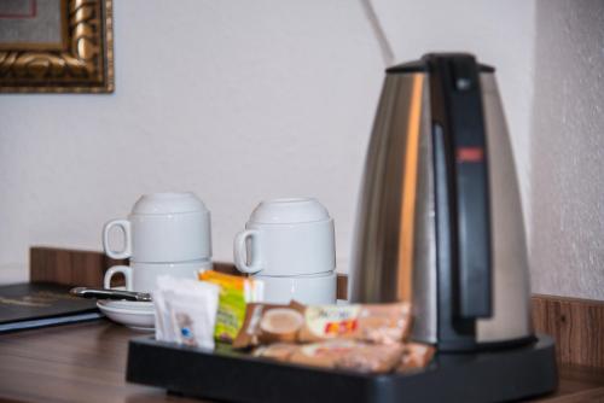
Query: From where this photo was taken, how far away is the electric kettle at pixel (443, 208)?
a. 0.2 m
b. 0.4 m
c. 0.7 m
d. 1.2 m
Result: d
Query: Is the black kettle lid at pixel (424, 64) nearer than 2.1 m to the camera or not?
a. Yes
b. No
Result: a
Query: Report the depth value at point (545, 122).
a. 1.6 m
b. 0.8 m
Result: a
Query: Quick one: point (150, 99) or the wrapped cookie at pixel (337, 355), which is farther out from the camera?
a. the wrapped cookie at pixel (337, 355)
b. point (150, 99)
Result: b
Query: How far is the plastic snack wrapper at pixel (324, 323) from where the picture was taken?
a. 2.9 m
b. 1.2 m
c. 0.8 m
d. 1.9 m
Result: b
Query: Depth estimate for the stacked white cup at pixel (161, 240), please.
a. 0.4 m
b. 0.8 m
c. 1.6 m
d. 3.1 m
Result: c
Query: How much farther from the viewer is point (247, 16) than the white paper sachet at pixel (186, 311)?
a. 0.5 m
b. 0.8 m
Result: b
